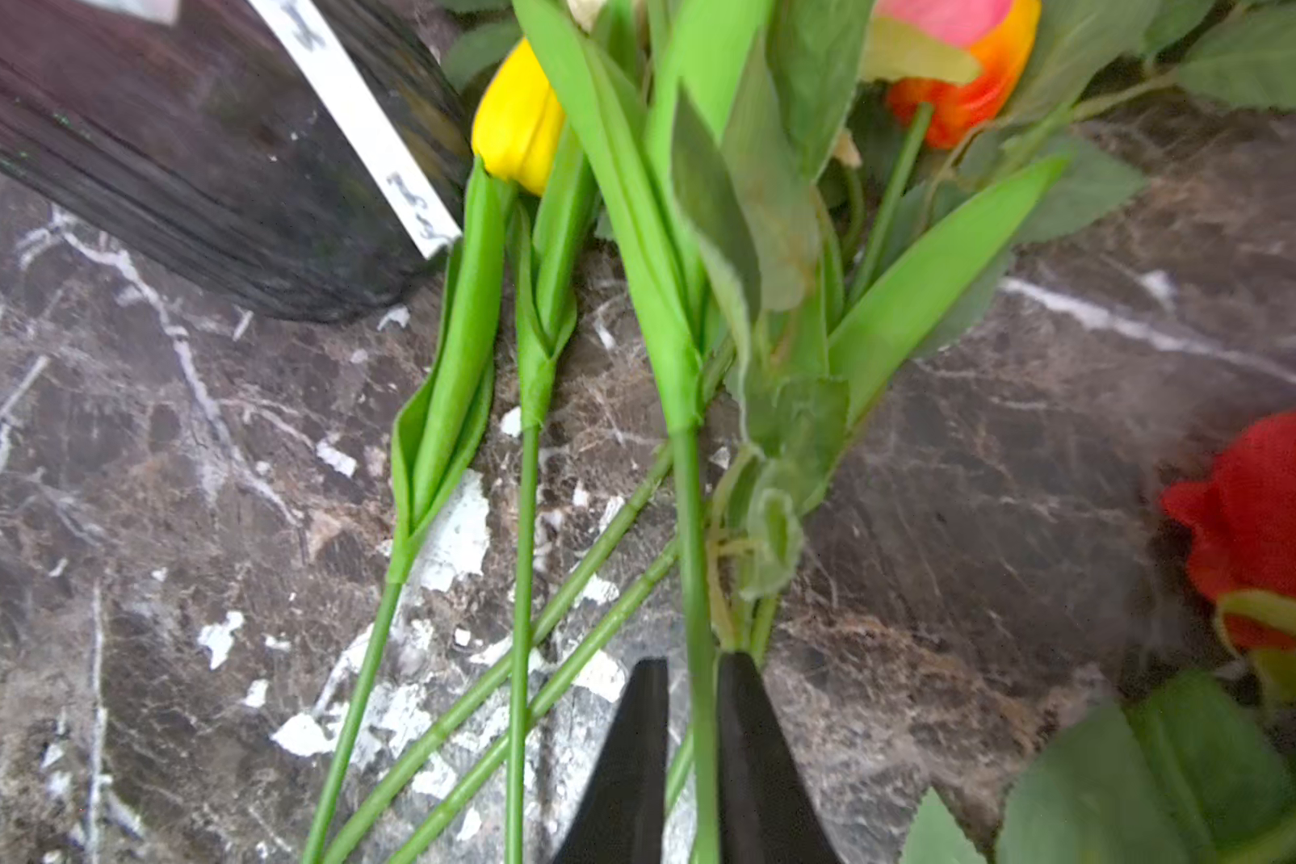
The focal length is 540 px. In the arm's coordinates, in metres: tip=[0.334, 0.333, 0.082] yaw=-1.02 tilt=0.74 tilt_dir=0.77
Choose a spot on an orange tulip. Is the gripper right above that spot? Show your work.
Orange tulip: at (979, 90)
Going straight down, the gripper lands at: (685, 687)
Offset right in the picture: about 0.074 m
Offset up in the picture: about 0.133 m
Picture right, in the arm's axes = (cos(yaw), sin(yaw)) = (cos(-1.02), sin(-1.02)) = (0.523, -0.852)
Picture up, in the arm's axes = (-sin(yaw), cos(yaw)) = (0.852, 0.523)
Move = offset right * picture right + offset up * picture up = 0.074 * (0.523, -0.852) + 0.133 * (0.852, 0.523) = (0.152, 0.007) m
Target = tip + move = (0.334, 0.333) + (0.152, 0.007) = (0.486, 0.340) m
Distance to move = sqrt(0.152^2 + 0.007^2) = 0.152 m
Lined up (within 0.02 m)? 0.152 >= 0.02, so no
